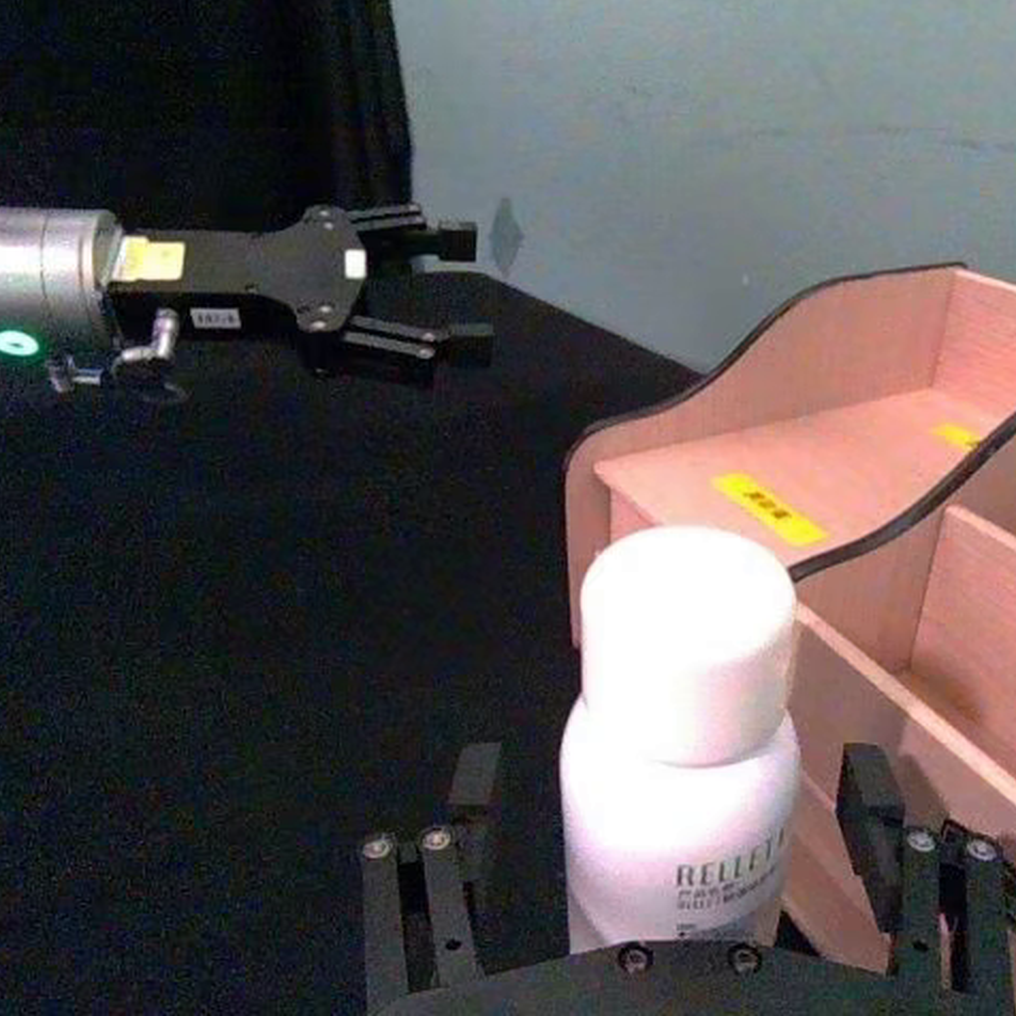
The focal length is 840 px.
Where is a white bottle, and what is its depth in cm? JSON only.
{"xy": [677, 743], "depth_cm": 13.2}
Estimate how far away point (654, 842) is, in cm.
13.8
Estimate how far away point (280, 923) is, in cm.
23.8
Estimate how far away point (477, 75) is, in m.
0.776
